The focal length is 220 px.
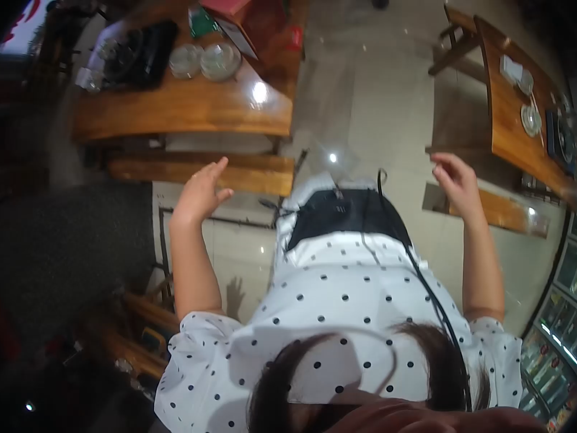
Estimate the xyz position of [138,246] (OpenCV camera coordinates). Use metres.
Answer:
(-1.229, 0.238, 1.500)

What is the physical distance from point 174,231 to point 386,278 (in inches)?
12.80

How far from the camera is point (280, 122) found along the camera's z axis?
603 millimetres

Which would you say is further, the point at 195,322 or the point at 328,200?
the point at 328,200

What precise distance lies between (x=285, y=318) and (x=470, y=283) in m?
0.34

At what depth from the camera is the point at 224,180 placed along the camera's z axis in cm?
96.9

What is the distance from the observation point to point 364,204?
35.9 centimetres

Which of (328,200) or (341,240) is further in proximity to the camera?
(328,200)

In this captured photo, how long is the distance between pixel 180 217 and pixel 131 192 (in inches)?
51.16

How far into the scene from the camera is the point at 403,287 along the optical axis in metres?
0.20

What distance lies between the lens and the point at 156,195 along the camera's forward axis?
5.053 feet

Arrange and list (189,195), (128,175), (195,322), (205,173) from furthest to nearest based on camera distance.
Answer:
1. (128,175)
2. (205,173)
3. (189,195)
4. (195,322)

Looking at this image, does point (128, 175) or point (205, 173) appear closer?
point (205, 173)

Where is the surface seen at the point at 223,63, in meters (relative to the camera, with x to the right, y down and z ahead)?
(-0.200, -0.470, 0.544)

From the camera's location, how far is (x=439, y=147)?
1175 mm

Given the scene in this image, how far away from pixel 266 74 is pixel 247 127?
0.18 metres

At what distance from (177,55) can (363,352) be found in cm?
89.4

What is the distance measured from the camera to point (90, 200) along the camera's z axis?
1023mm

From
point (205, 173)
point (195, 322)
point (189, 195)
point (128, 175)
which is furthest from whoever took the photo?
point (128, 175)

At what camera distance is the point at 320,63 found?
3.907 feet

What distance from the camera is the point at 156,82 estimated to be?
57.5 centimetres

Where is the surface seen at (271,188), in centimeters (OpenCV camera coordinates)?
(-7.4, -12.4, 96.8)

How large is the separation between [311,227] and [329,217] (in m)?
0.04
